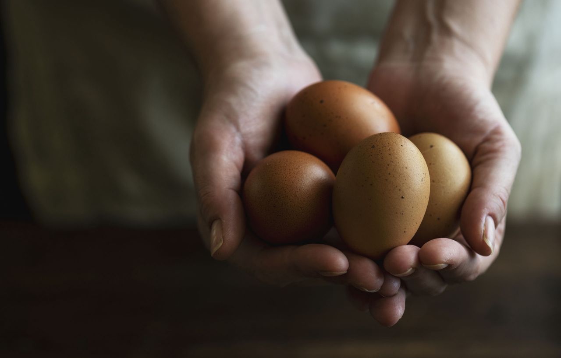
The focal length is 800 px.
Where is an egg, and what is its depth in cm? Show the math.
Position in the image: (381, 194)
Edge pixels: (364, 255), (396, 134)
Apparent size = sqrt((396 - 364)^2 + (255 - 134)^2) = 125 px
Actual size: about 5.6 cm
Distance from the camera = focal length * actual size / apparent size = 800 * 5.6 / 125 = 35.8 cm
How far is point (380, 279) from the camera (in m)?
0.35
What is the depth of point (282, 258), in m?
0.37
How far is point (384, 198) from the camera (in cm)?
35.2
